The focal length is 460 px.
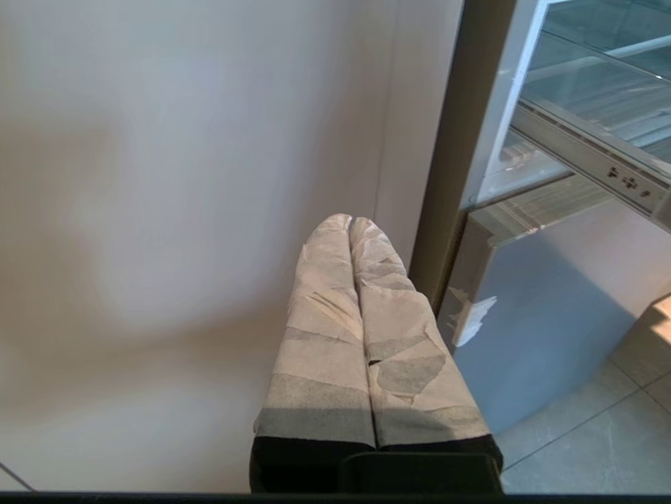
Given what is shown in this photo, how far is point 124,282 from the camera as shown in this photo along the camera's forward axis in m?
0.383

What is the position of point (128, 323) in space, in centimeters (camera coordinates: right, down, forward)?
(-19.5, 6.7, 41.5)

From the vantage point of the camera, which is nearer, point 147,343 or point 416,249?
point 147,343

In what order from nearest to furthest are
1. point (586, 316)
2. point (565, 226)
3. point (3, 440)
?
point (3, 440)
point (565, 226)
point (586, 316)

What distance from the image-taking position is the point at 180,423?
0.571 meters

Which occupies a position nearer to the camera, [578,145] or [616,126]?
[578,145]

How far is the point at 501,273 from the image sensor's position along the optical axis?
55.7 centimetres

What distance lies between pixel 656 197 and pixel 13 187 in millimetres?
516

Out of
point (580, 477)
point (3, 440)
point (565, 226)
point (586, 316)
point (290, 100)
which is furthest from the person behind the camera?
point (580, 477)

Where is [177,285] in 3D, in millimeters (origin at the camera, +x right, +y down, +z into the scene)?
(-148, 31, 417)

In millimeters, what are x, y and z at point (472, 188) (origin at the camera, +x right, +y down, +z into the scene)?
(156, -73, 531)

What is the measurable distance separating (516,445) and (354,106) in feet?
3.532

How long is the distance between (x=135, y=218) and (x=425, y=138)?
0.950 ft

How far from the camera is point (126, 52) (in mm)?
275

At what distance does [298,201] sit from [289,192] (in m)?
0.015

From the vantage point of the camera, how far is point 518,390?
963mm

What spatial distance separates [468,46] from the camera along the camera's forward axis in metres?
0.437

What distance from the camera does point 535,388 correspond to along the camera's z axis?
1.030 m

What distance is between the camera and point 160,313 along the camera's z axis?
0.429 metres

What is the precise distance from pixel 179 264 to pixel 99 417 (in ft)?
0.731

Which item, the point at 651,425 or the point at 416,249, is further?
the point at 651,425

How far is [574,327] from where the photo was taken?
858 millimetres

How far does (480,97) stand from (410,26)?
0.119 metres
